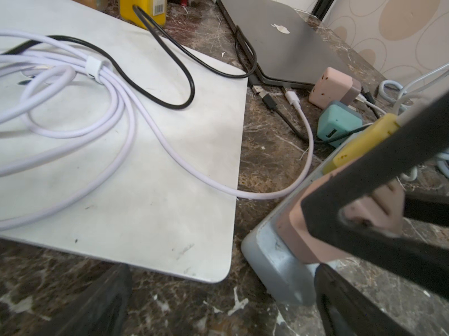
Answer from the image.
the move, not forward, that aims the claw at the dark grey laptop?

Move 12 centimeters to the right and 10 centimeters up to align with the dark grey laptop.

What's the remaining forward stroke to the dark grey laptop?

That'd be 28 centimeters.

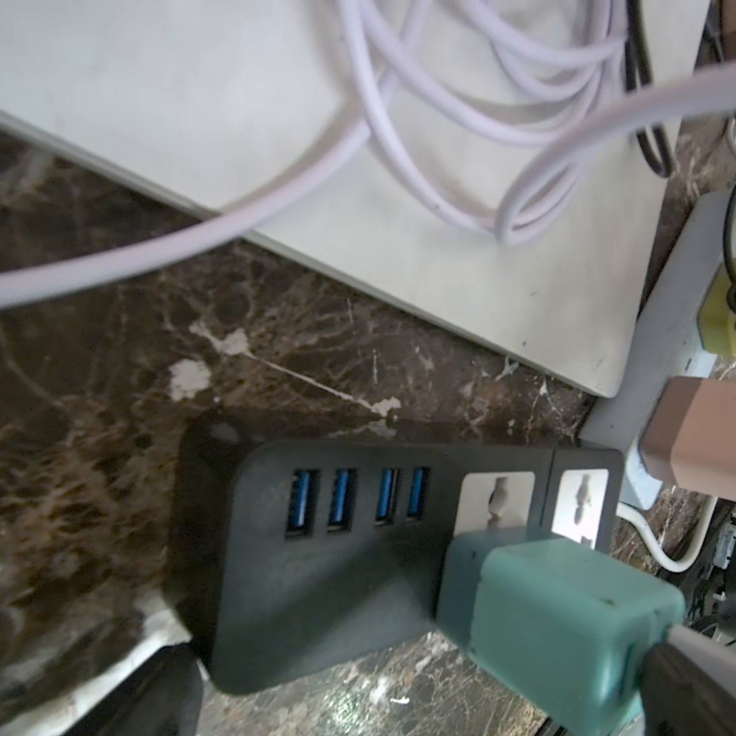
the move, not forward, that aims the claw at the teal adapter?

Move 3 centimeters to the right and 1 centimeter up to align with the teal adapter.

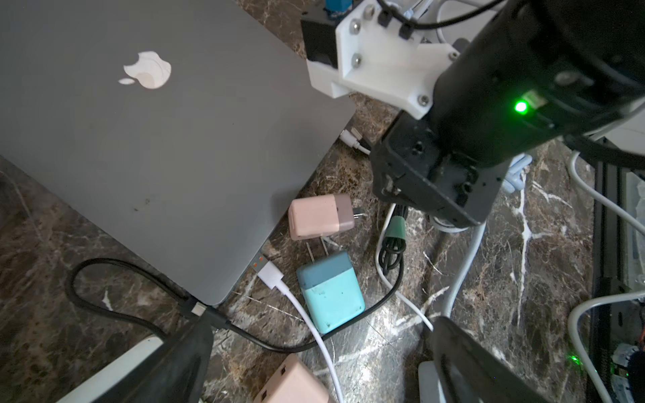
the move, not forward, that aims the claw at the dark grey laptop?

Move 10 centimeters to the left and 3 centimeters up to align with the dark grey laptop.

